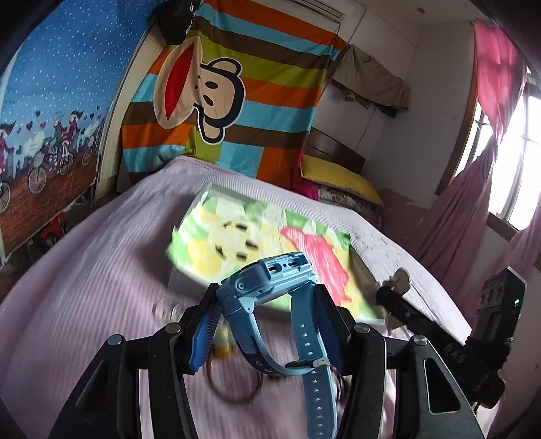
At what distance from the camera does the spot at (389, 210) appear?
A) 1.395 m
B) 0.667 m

A) 1.395 m

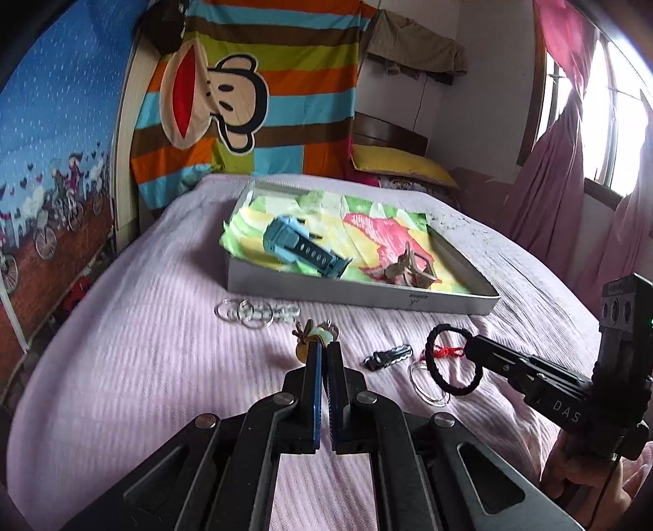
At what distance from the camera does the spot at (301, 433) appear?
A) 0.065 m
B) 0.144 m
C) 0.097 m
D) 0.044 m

A) 0.065 m

